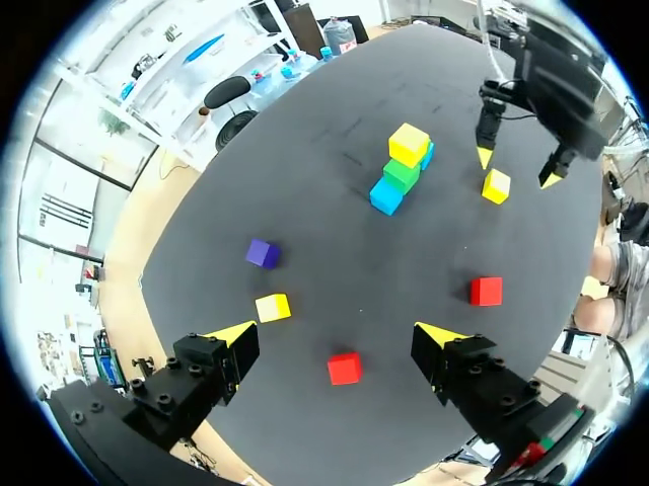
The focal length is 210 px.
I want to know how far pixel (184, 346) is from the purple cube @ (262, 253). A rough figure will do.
roughly 0.21 metres
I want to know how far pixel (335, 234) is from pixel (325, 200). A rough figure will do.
roughly 0.05 metres
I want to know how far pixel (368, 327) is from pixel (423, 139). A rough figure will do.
roughly 0.22 metres
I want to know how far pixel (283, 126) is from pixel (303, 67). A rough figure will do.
roughly 1.08 metres
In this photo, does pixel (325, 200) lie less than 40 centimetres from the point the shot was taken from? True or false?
True
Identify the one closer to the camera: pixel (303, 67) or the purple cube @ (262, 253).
Pretty sure it's the purple cube @ (262, 253).
